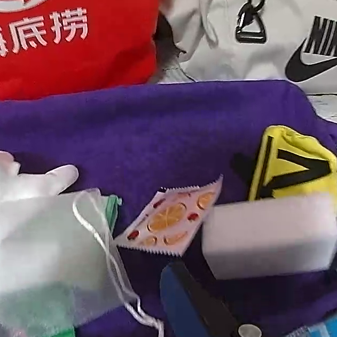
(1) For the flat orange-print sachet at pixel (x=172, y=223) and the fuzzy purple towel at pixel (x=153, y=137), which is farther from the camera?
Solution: fuzzy purple towel
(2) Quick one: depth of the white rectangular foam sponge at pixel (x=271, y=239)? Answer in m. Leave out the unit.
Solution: 0.176
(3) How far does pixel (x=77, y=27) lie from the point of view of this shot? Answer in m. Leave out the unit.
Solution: 0.232
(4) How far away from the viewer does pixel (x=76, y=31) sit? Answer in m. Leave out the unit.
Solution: 0.235
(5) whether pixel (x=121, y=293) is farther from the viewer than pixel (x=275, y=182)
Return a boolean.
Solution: false
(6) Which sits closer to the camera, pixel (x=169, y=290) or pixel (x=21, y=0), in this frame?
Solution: pixel (x=169, y=290)
